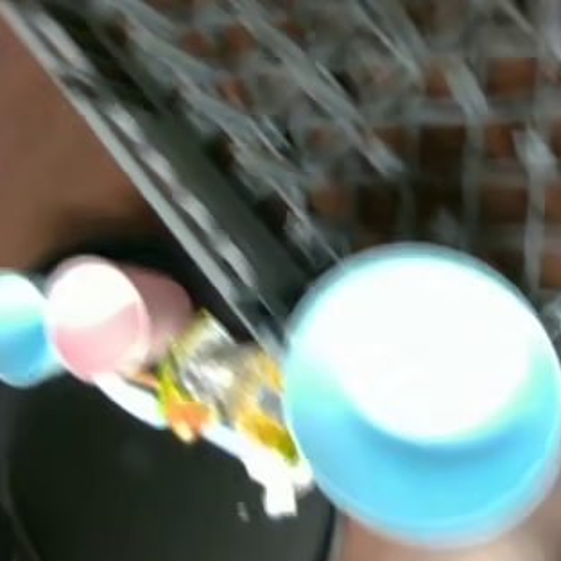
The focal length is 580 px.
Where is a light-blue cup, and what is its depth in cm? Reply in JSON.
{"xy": [429, 402], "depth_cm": 28.7}
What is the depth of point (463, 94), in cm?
34.9
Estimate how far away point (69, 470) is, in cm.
50.3
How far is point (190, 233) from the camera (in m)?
0.326
